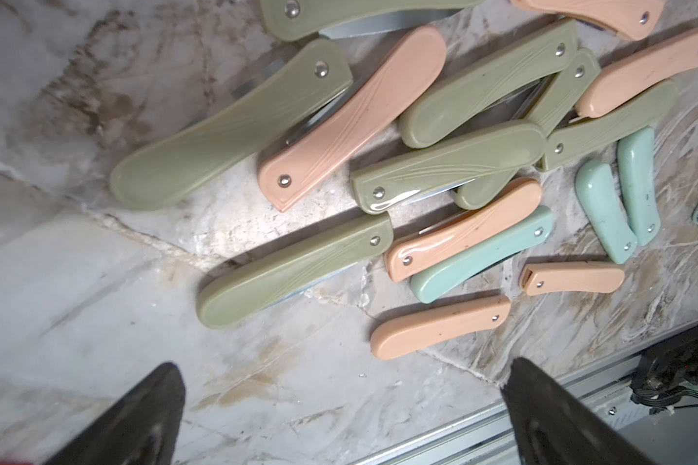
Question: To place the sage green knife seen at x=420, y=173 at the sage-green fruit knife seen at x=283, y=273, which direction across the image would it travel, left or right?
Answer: Left

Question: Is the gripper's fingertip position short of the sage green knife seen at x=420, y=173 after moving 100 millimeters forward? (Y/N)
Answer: N

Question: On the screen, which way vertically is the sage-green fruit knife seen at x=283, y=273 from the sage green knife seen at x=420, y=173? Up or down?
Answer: Down

